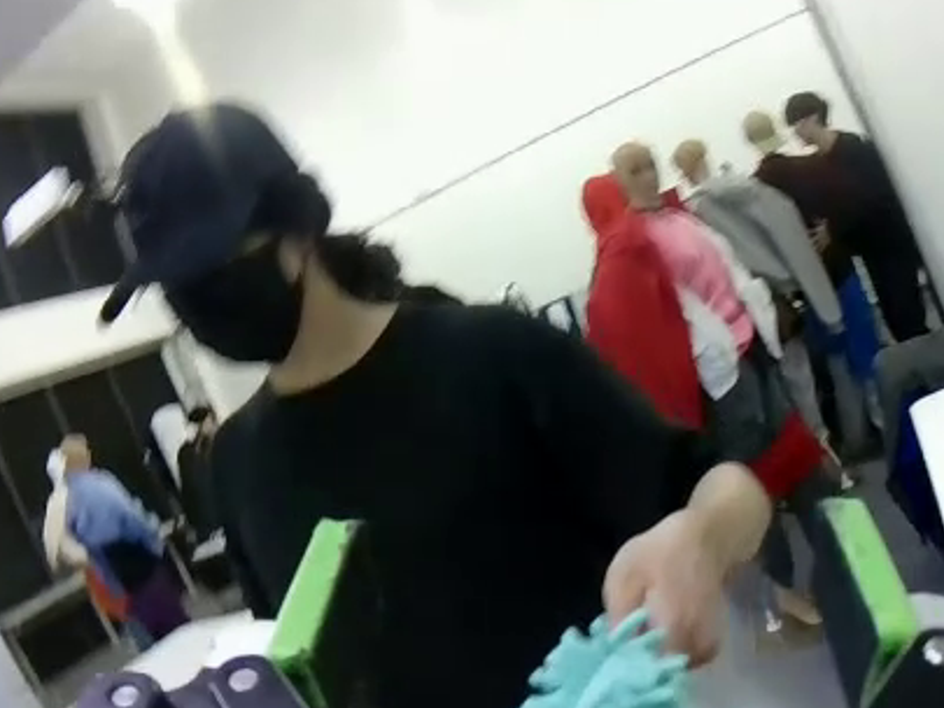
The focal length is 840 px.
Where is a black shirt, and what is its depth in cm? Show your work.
Position in the image: (497, 459)
Endpoints: (303, 391), (572, 625)
Apparent size = sqrt((572 - 303)^2 + (625 - 391)^2) = 357 px
Real size ≈ 34.2 cm
Distance from the camera = focal length * real size / apparent size = 840 * 34.2 / 357 = 80.5 cm
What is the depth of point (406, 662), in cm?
73.5
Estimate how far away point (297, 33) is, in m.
6.396
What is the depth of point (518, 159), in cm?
619.2
